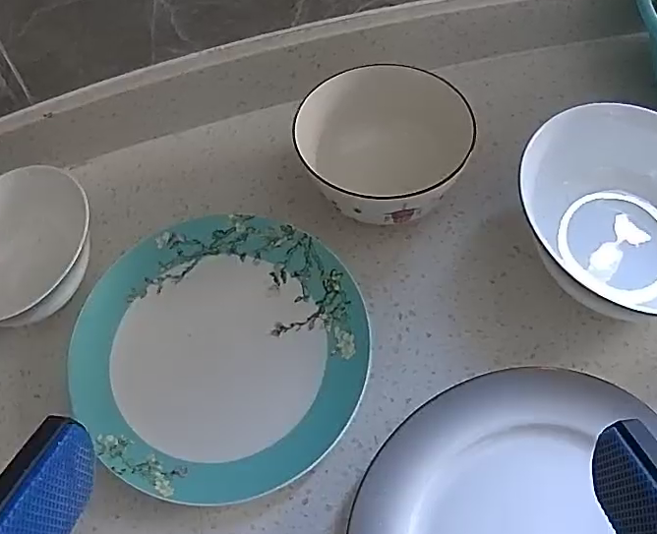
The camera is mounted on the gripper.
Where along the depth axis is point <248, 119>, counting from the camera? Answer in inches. about 18.7 inches
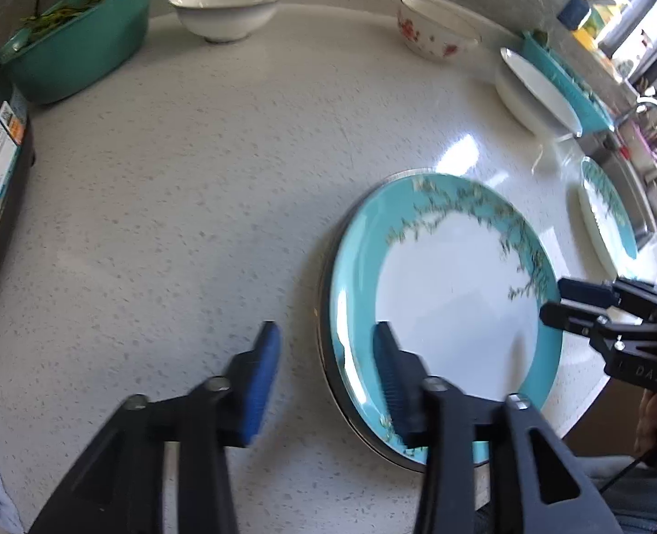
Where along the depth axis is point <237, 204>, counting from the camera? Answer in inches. about 6.3 inches
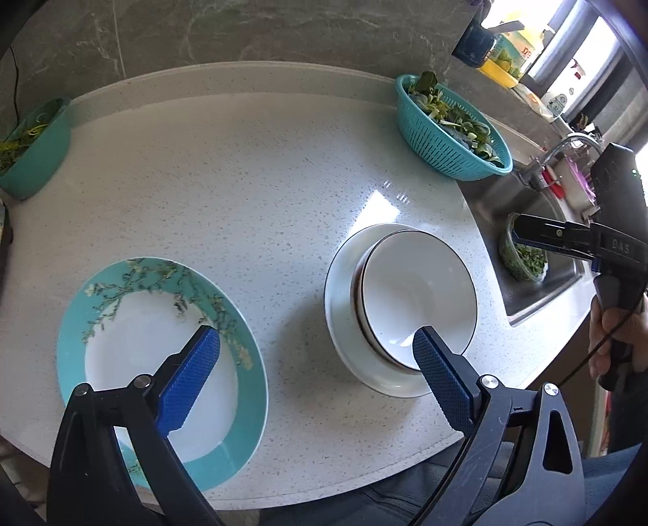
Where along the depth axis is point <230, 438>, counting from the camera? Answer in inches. about 6.7 inches
